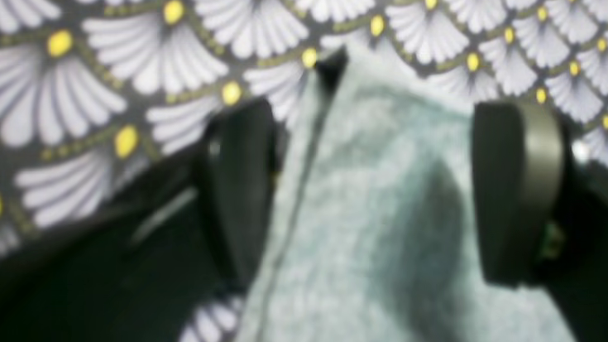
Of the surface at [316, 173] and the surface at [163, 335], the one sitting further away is the surface at [316, 173].
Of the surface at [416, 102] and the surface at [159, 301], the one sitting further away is the surface at [416, 102].
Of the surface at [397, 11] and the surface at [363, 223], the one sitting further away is the surface at [397, 11].
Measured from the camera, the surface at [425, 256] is 128 mm away.
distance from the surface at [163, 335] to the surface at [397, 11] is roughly 117 mm
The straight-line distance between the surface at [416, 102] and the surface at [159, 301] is 86 mm.
